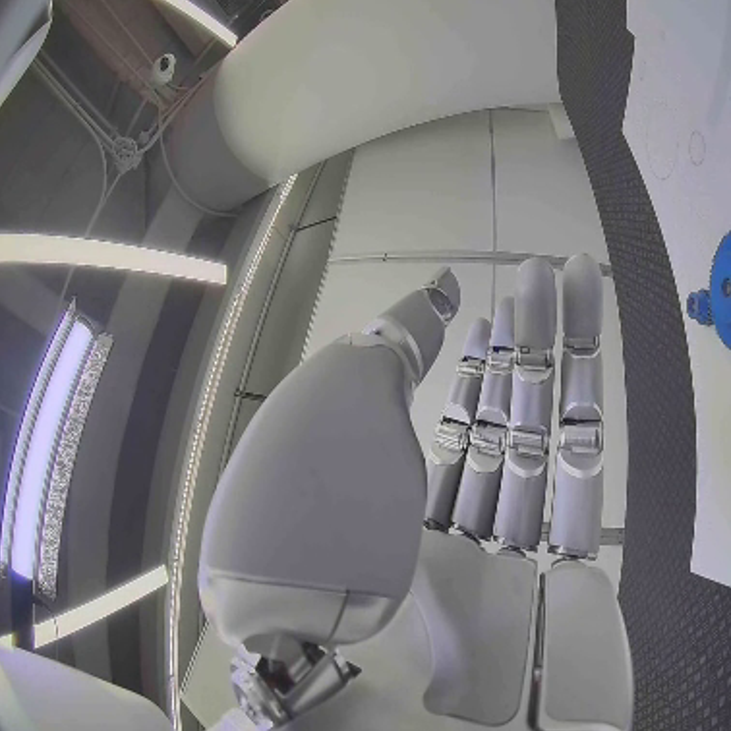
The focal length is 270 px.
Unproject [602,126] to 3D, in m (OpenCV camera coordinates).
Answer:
(0.315, -0.275, 0.212)

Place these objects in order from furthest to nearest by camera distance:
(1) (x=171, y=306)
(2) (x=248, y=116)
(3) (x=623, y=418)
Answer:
(1) (x=171, y=306) → (2) (x=248, y=116) → (3) (x=623, y=418)

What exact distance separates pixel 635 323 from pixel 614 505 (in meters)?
0.80

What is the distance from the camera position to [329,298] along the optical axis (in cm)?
130.6

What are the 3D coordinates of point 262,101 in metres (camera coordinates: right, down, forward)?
(-0.486, -0.930, 0.917)

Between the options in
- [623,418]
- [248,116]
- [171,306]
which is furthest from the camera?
[171,306]

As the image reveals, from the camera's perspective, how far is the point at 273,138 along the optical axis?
3.536ft

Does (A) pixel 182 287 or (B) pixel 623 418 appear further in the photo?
(A) pixel 182 287

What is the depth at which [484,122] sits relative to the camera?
111.7cm

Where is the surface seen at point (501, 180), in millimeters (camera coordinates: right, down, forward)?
(609, -697, 1003)

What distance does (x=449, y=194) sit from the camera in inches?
44.01

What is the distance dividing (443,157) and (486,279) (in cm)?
65.0

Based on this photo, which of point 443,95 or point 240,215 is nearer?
point 443,95

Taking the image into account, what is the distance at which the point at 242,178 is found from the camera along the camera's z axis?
1349 millimetres

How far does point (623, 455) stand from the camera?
1.994 ft

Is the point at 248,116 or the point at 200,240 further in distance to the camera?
the point at 200,240

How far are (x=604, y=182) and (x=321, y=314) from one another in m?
1.19

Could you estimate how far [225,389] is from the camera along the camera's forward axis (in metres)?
1.59

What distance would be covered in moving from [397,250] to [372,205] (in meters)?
0.32

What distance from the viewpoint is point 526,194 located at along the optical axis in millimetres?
935

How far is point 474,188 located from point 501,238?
0.27 m

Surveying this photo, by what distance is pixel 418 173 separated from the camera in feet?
4.05

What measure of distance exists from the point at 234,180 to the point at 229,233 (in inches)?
14.73
